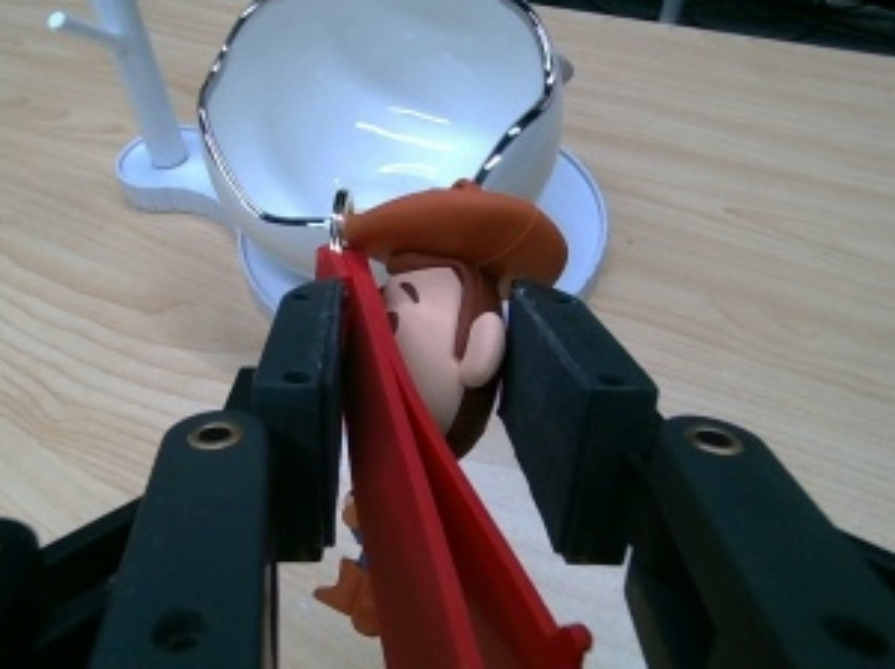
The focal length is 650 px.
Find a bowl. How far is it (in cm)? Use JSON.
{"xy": [382, 93], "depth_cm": 30.7}
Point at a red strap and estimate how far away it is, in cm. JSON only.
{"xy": [438, 599], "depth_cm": 6.1}
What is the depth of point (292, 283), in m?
0.280
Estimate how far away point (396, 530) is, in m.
0.075
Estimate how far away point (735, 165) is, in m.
0.326
